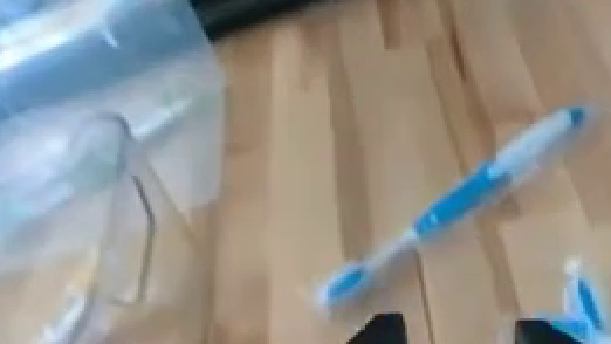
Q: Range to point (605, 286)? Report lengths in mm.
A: Approximately 338 millimetres.
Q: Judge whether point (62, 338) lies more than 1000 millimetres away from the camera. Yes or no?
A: No.
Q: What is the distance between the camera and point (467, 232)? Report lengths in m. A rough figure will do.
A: Approximately 0.39 metres.
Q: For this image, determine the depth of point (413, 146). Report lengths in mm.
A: Approximately 459 millimetres.
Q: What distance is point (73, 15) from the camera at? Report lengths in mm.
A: Approximately 574 millimetres.
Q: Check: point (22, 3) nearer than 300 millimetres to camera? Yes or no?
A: No.
